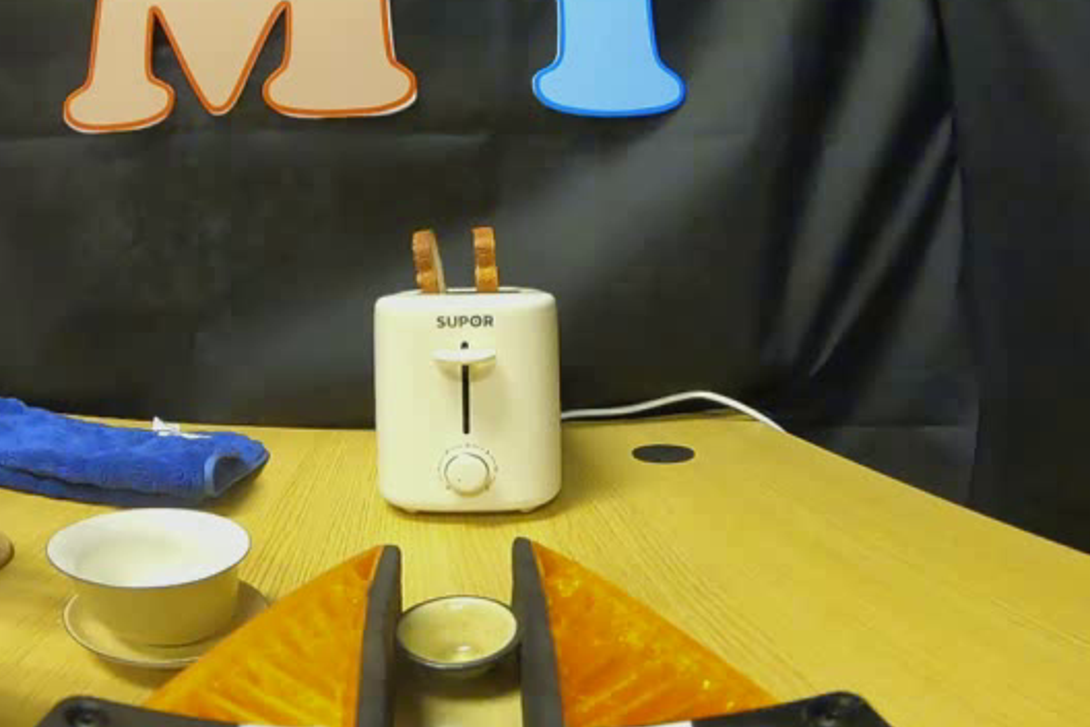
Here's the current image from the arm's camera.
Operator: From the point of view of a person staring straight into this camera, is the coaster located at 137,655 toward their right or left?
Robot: right
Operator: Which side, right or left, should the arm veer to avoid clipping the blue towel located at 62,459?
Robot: right
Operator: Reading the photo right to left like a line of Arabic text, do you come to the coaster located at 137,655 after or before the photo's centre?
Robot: after
